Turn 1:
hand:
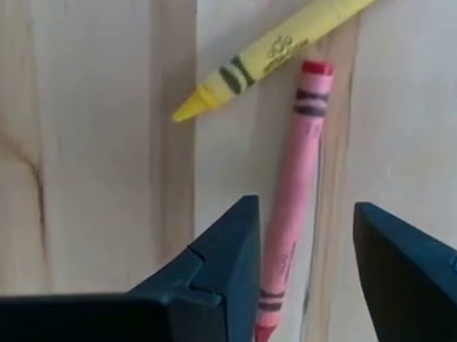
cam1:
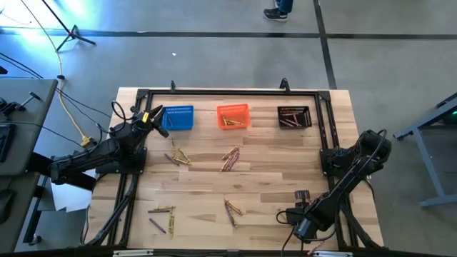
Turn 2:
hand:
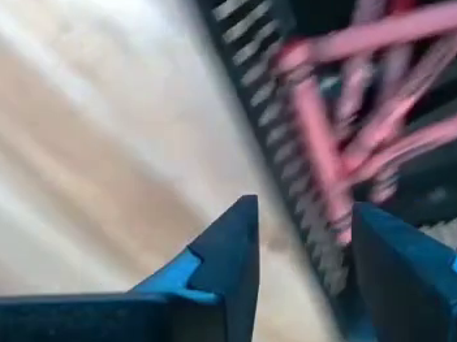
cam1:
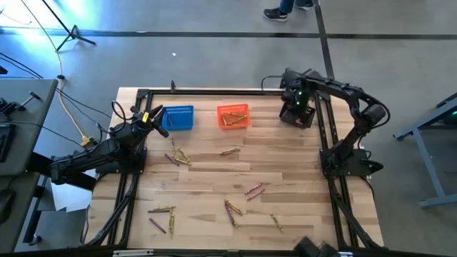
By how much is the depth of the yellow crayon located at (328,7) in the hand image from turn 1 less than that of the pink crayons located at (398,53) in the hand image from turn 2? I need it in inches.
1.5
